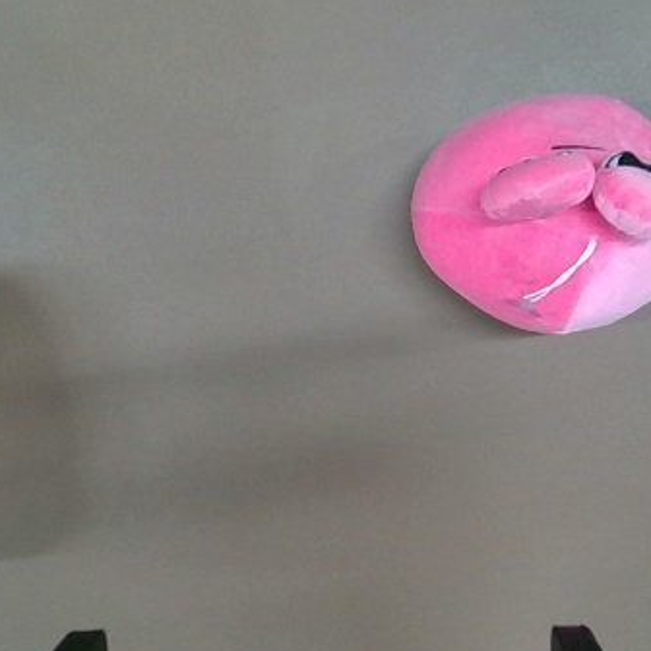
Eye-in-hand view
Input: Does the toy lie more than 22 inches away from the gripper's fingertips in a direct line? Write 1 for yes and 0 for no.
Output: 0
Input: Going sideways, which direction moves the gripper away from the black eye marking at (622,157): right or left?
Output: Left.
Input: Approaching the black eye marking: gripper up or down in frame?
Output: Up.
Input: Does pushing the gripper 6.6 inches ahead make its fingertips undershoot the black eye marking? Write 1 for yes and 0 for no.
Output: 1
